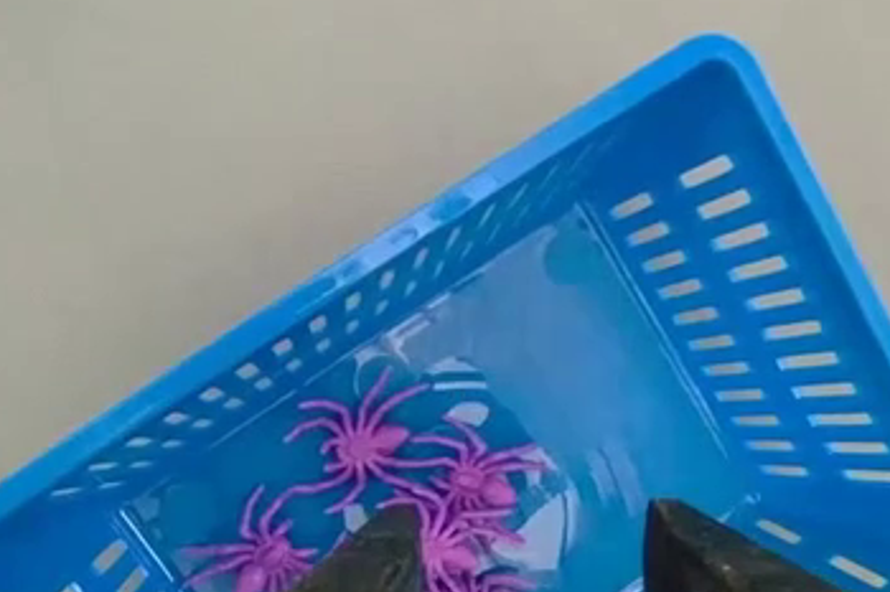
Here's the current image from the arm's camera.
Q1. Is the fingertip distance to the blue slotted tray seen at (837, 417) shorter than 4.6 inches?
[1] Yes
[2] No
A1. 1

